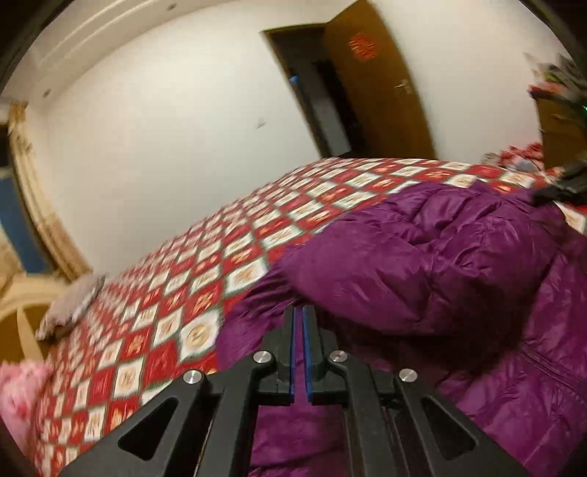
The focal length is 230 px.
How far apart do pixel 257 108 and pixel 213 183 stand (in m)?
0.84

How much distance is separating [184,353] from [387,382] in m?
0.31

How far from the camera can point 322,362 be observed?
73mm

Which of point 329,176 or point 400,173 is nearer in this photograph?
point 400,173

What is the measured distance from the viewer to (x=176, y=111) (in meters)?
1.52

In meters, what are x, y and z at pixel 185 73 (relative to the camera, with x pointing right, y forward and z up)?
(-1.018, 1.405, 1.659)

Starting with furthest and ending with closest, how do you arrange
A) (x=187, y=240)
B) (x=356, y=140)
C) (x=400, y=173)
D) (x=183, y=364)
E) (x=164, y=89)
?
(x=356, y=140), (x=164, y=89), (x=187, y=240), (x=400, y=173), (x=183, y=364)

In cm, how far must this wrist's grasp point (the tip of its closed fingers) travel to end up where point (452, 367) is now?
13.9

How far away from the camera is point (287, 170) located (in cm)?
211.5

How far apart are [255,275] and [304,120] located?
7.048ft

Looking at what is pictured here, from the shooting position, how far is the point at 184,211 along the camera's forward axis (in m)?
1.85

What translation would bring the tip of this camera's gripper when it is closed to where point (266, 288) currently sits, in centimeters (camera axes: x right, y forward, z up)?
(-3.4, 13.1, -0.7)

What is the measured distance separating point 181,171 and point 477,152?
2.64 m

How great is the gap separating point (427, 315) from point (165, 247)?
45.28 inches

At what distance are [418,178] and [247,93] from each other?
1974mm

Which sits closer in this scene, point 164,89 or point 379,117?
point 164,89

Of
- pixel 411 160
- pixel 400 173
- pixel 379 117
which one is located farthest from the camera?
pixel 379 117

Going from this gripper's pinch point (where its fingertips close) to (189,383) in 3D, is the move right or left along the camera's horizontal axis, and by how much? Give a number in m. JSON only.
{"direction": "left", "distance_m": 0.034}

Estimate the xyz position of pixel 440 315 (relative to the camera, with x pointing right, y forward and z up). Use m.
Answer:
(0.101, 0.131, -0.043)

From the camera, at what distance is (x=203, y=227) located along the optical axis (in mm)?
962

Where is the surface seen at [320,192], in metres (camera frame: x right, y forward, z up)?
(0.075, 0.660, 0.181)

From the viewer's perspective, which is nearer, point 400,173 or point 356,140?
point 400,173

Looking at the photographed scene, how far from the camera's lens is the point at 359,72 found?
1.82 metres

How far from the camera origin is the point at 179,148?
165.8 cm

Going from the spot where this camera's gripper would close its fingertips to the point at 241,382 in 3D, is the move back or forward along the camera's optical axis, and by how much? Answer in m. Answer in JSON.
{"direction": "back", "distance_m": 0.068}

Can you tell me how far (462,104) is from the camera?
119.0cm

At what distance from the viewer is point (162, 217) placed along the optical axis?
1.78 metres
